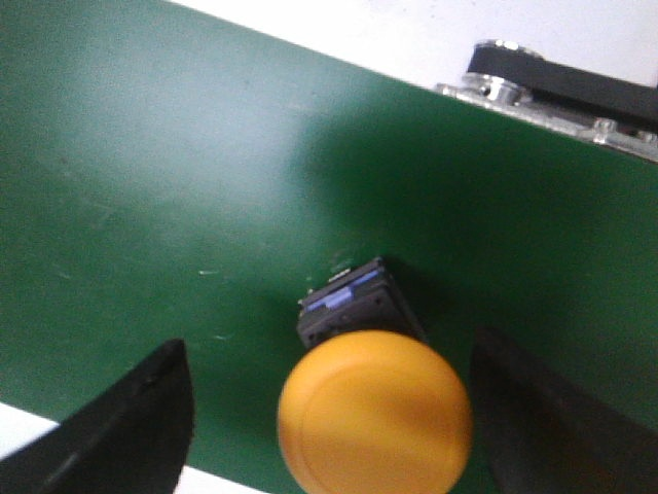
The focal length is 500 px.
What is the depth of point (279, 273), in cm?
17.1
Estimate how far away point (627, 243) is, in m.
0.164
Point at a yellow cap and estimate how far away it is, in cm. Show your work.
Location: (375, 421)
Edge pixels: (279, 412), (470, 412)
Span in pixels = 470 - 279 = 191 px
Physical span: about 4.1 cm
Distance = focal length * physical span / span in pixels = 500 * 4.1 / 191 = 10.7 cm
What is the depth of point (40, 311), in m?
0.176
